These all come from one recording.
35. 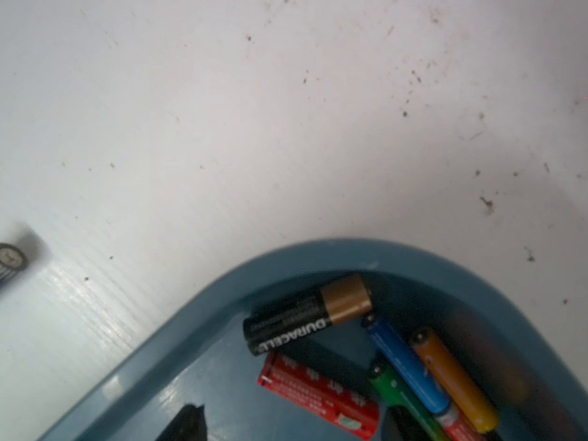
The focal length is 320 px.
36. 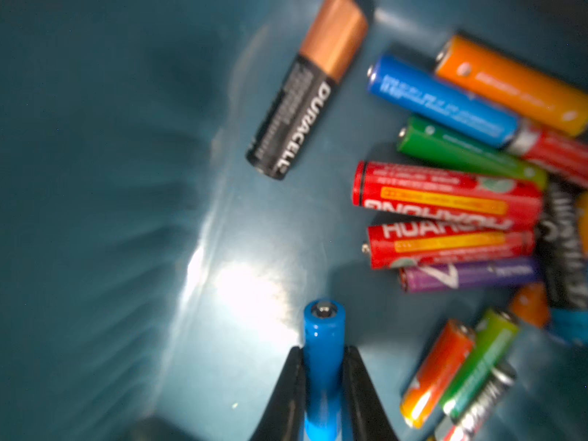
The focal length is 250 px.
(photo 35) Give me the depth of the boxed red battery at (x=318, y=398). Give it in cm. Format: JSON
{"answer_cm": 11.7}

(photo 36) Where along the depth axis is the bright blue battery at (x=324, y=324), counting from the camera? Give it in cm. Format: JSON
{"answer_cm": 7.8}

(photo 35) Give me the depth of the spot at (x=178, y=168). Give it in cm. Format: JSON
{"answer_cm": 12.1}

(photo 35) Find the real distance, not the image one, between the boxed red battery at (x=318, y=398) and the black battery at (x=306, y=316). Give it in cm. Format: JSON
{"answer_cm": 3.0}

